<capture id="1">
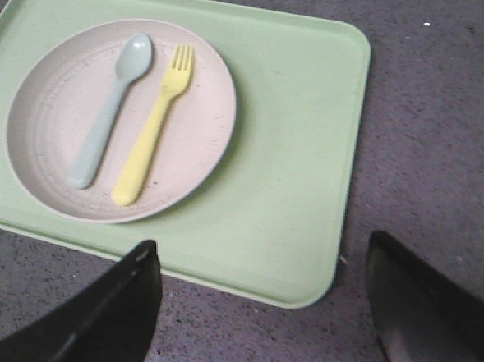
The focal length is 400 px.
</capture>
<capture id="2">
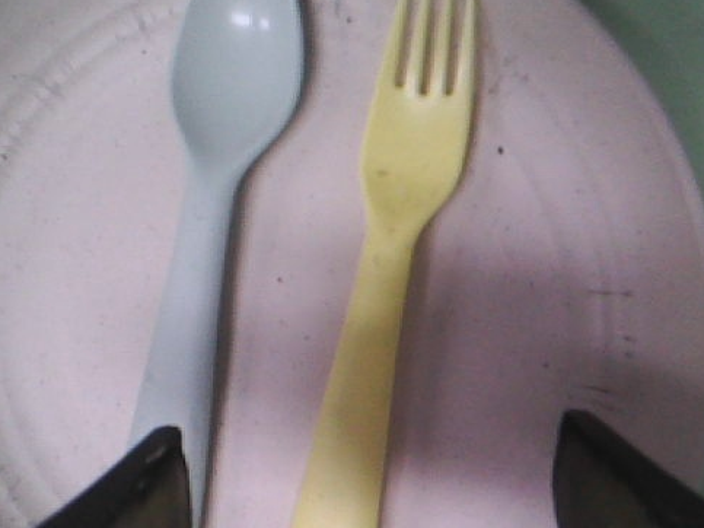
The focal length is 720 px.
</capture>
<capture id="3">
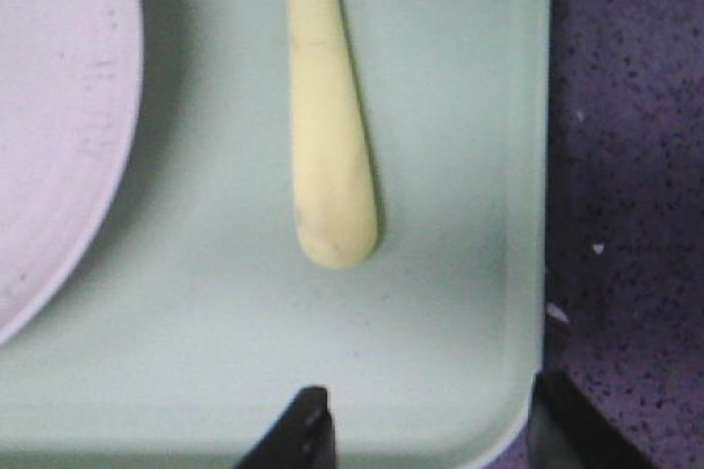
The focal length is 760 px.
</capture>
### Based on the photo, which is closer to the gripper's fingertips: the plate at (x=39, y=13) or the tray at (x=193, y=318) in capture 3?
the tray

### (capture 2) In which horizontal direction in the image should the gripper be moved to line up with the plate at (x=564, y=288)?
right

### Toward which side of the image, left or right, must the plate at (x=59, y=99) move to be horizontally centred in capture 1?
right

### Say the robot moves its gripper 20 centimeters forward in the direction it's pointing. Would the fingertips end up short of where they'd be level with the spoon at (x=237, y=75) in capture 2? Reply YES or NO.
NO

